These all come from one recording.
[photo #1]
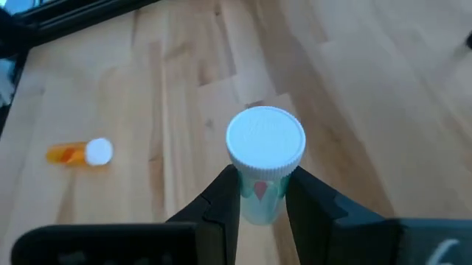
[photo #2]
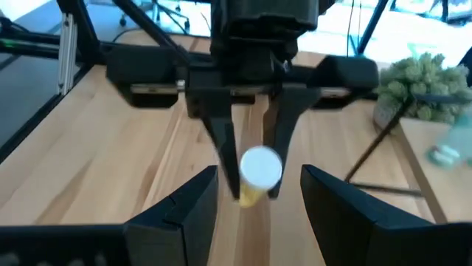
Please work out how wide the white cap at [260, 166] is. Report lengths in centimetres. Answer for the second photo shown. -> 2.6
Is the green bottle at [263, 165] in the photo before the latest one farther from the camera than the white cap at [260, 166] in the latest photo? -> no
